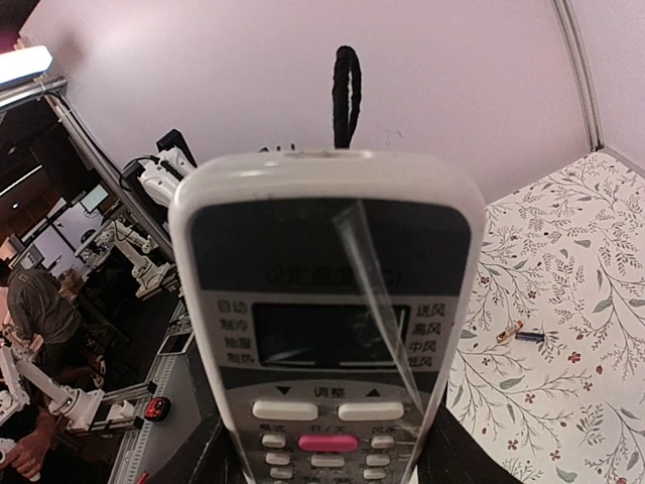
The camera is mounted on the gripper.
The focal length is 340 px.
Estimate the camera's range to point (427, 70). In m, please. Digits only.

0.574

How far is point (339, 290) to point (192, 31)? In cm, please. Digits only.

66.6

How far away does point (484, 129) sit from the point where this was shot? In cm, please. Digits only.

63.0

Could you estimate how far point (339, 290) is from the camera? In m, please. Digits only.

0.060

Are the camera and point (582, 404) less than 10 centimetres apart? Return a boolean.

False

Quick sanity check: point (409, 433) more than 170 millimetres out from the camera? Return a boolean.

False

